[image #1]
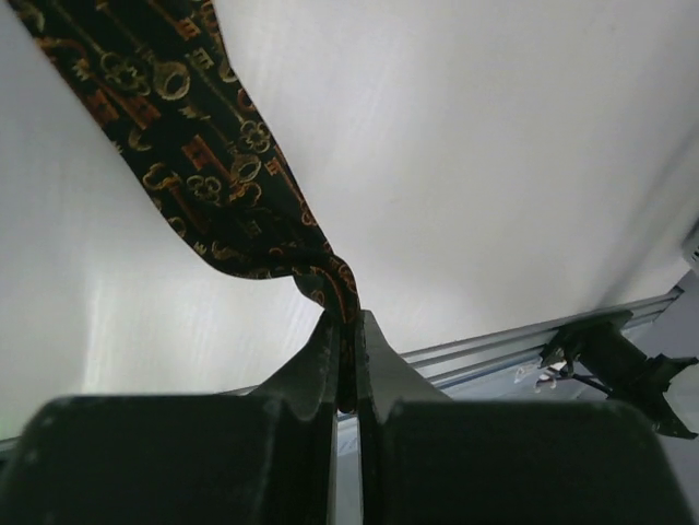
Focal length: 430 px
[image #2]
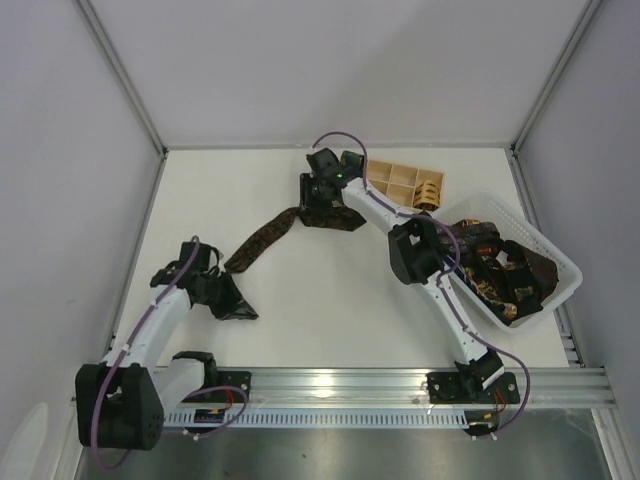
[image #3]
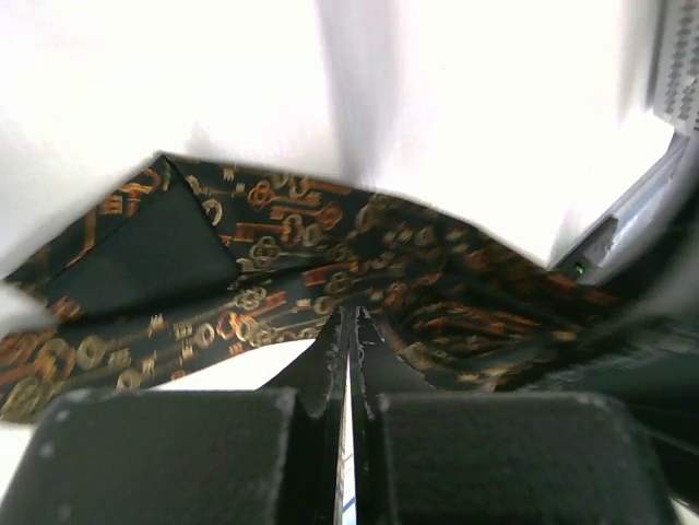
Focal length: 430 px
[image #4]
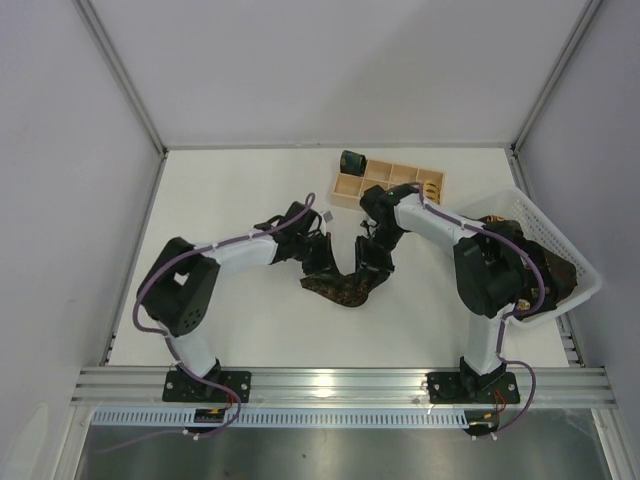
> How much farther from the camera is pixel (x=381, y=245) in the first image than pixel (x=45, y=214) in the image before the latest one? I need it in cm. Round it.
10 centimetres
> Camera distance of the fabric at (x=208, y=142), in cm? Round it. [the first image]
~13 centimetres
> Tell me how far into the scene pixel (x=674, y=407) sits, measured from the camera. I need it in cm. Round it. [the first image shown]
~45 centimetres
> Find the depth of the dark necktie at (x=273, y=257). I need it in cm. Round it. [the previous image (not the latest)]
~17 centimetres
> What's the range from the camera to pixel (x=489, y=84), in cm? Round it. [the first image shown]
~19 centimetres
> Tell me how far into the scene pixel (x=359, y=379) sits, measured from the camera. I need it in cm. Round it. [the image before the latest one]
~9 centimetres
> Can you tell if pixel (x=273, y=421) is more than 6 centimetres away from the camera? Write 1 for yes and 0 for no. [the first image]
0
